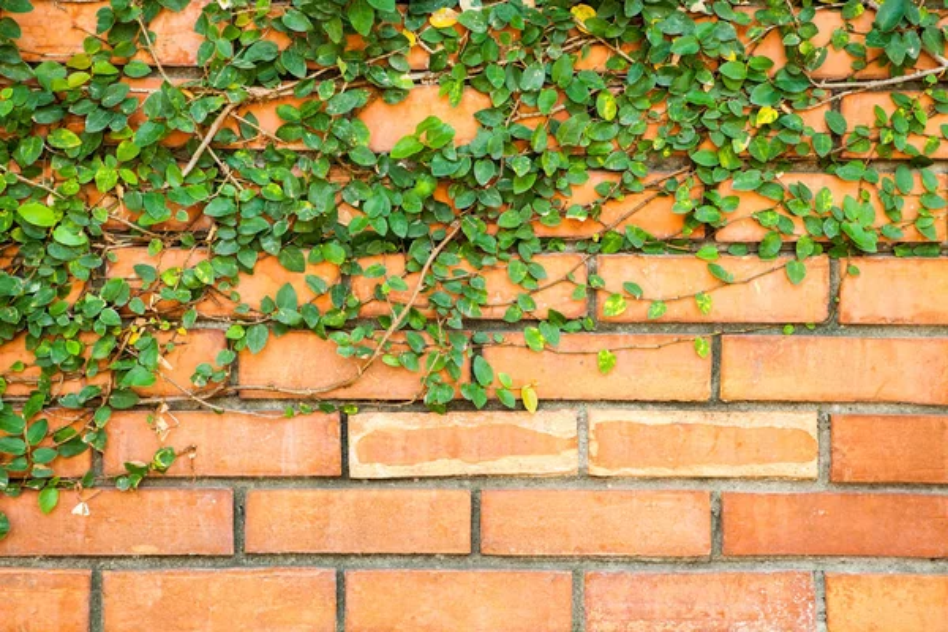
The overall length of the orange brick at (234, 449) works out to 20.3cm.
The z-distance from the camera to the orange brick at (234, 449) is 117.7cm.
